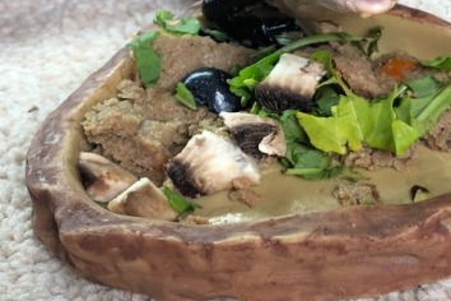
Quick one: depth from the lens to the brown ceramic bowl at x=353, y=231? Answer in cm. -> 30
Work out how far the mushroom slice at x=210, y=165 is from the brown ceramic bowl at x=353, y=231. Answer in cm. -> 5
